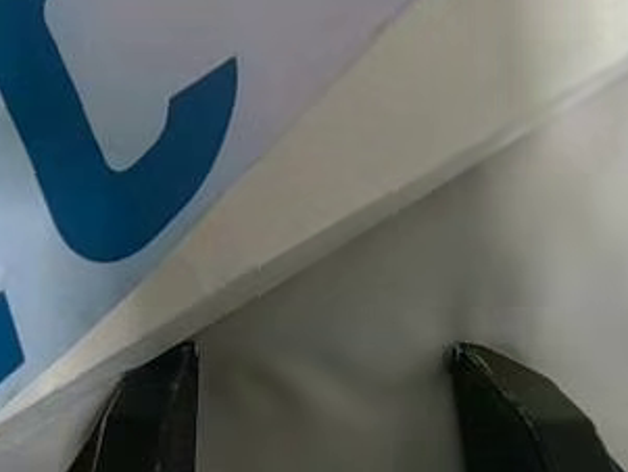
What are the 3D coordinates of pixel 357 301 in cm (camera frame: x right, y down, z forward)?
(0.5, 0.8, 10.6)

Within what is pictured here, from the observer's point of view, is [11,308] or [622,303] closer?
[11,308]

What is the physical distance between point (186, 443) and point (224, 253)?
0.074 feet

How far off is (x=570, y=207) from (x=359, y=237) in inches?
1.04

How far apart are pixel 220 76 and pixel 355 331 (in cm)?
3.8

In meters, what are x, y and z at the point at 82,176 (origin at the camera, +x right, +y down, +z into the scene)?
(-0.024, -0.006, 0.087)

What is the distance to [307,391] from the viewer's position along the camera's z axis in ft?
0.344

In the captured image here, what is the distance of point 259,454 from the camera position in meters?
0.104

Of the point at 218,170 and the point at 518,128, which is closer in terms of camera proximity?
the point at 218,170

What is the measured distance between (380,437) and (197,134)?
0.046 metres

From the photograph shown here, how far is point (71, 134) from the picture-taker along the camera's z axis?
87 millimetres

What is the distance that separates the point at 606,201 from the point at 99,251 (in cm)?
6.2

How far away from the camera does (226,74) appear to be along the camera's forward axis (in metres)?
0.082

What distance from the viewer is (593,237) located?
0.351 feet

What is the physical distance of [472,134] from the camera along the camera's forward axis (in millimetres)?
100

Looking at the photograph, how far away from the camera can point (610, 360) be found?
0.107 meters

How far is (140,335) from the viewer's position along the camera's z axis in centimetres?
9.9

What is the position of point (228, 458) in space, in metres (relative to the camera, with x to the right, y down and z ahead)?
(-0.011, 0.028, 0.104)

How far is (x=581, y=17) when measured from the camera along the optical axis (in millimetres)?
95
